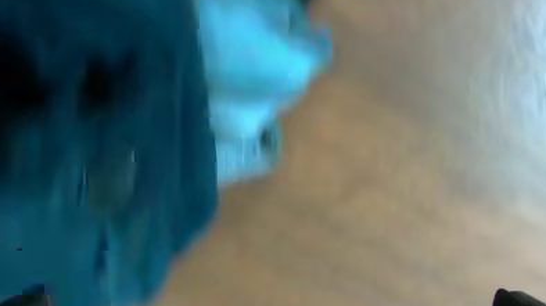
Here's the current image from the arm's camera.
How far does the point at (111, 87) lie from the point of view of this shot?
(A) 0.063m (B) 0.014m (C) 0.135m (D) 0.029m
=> C
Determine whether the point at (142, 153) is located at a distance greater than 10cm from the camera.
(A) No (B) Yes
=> B
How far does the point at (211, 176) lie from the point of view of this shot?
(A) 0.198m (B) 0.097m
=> A
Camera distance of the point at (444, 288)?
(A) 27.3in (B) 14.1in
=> B
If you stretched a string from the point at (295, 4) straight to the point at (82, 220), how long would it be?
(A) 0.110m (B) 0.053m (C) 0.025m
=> A
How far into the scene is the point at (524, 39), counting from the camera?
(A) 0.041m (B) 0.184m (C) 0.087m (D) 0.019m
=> B
